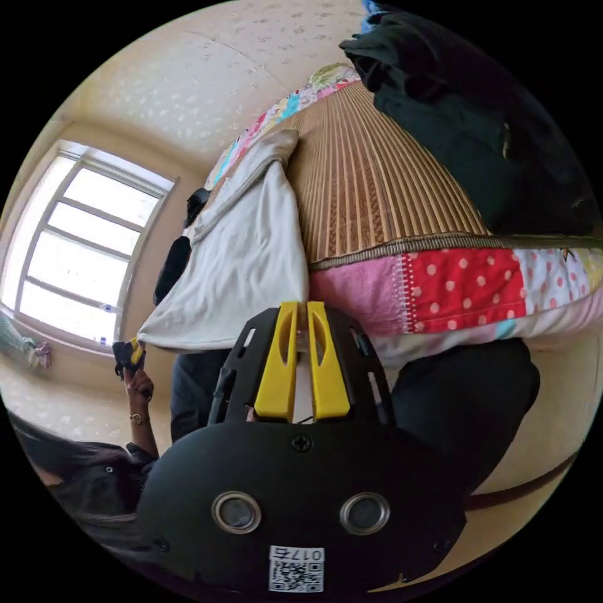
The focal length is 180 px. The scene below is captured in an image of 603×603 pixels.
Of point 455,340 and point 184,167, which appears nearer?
point 455,340

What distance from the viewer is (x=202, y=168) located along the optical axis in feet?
4.99

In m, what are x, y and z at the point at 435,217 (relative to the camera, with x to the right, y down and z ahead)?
(0.133, -0.091, 0.132)

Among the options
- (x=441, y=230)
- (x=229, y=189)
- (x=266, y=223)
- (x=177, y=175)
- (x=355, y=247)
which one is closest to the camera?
(x=441, y=230)

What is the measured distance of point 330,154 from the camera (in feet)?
0.86

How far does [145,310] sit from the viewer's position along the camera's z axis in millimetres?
1293

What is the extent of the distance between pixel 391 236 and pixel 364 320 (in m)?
0.09

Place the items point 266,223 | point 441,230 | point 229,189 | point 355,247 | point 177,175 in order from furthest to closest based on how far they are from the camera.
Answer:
1. point 177,175
2. point 229,189
3. point 266,223
4. point 355,247
5. point 441,230

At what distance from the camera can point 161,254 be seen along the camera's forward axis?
4.554ft

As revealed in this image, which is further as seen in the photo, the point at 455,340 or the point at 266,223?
the point at 266,223

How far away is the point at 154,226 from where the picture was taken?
51.25 inches

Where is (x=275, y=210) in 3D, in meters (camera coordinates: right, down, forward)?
(-0.051, -0.184, 0.303)

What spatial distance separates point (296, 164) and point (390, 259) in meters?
0.36

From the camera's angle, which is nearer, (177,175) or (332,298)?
(332,298)

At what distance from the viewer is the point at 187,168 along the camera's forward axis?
1444 millimetres

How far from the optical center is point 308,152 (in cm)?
31.9

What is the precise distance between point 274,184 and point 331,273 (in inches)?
10.78

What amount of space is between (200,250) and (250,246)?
1.197ft

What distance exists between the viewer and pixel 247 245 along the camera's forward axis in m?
0.34

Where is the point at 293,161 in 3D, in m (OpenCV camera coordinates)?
(-0.022, -0.369, 0.353)

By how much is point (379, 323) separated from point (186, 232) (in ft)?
4.59

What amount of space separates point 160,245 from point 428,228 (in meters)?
2.06

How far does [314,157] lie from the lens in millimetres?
295
